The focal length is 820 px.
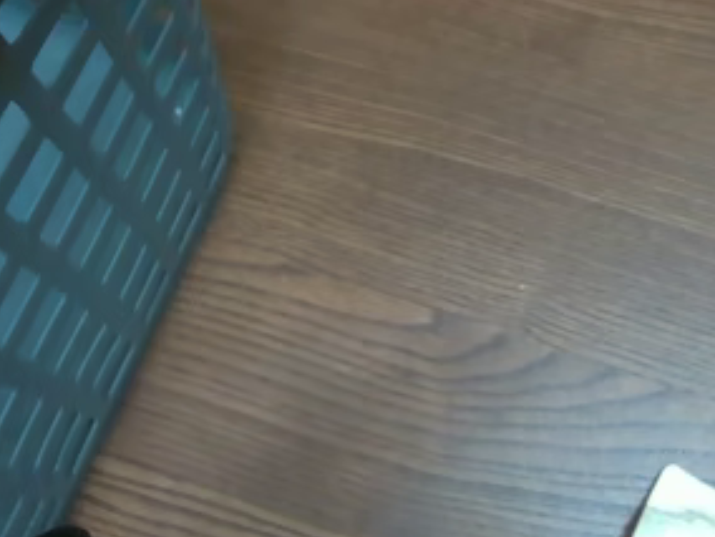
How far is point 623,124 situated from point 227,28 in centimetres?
24.0

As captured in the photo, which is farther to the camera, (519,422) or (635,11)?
(635,11)

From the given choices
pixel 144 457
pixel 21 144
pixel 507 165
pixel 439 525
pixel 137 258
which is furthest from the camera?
pixel 507 165

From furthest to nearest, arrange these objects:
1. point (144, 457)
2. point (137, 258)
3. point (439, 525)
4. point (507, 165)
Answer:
point (507, 165)
point (144, 457)
point (439, 525)
point (137, 258)

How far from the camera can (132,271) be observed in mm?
369

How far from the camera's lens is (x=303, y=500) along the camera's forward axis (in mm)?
417

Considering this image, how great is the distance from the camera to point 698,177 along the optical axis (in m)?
0.447

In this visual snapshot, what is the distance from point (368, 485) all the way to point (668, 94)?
0.926 ft

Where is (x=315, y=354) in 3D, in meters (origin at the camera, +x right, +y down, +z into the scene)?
(-0.020, 0.045, 0.441)

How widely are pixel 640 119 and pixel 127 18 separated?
0.293 m

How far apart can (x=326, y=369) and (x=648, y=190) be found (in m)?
0.205

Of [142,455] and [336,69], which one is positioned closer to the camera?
[142,455]

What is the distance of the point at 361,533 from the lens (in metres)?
0.409

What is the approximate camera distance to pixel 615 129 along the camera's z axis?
0.463 m

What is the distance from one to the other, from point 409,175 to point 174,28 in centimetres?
17.0

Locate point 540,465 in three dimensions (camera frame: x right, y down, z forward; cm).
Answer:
(9.3, 10.0, 40.7)

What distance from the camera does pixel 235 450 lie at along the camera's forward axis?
0.430 metres

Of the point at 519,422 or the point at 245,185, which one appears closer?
the point at 519,422

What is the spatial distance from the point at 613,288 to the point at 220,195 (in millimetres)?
222

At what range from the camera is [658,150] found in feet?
1.494

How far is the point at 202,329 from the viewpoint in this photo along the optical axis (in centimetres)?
45.2

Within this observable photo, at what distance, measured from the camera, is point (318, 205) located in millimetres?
468

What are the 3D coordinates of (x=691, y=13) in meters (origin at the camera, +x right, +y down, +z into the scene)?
(0.206, -0.159, 0.482)
